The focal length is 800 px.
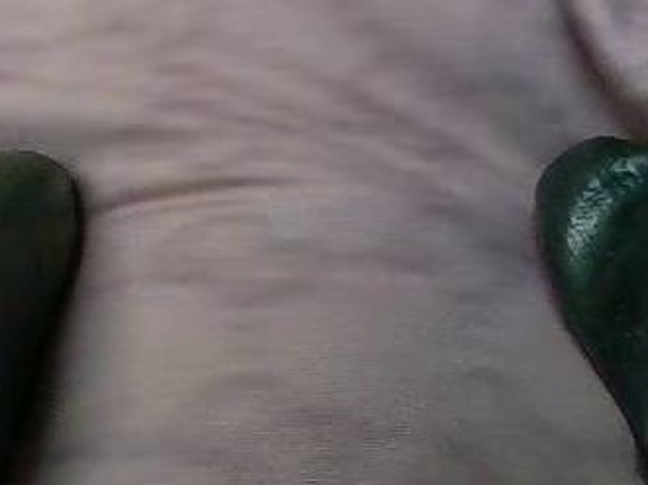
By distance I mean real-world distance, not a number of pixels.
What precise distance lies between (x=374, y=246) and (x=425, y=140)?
16 mm

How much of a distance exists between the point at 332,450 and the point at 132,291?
30 millimetres

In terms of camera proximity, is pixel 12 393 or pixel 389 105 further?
pixel 389 105

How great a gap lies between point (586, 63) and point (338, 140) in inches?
1.31

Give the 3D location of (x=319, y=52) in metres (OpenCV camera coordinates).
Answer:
(-0.001, -0.025, 0.103)

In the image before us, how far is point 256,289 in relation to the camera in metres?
0.092

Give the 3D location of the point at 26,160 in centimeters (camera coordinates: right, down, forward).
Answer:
(-3.5, -1.0, 9.1)

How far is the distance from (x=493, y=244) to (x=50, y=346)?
5.4cm

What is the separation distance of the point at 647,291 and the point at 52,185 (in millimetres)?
65

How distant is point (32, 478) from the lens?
3.26 inches

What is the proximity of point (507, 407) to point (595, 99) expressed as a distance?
1.59 inches

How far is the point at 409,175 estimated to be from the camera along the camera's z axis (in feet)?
0.325

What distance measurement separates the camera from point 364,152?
0.100 metres

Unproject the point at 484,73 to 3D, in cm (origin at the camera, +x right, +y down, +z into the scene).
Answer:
(2.0, -2.2, 10.2)

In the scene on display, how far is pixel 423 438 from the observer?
3.39 inches

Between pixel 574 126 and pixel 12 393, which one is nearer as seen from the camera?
pixel 12 393

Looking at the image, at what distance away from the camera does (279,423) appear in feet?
0.279

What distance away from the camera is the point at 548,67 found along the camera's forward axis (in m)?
0.102

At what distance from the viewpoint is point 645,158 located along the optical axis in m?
0.089

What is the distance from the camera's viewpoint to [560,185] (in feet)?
0.310
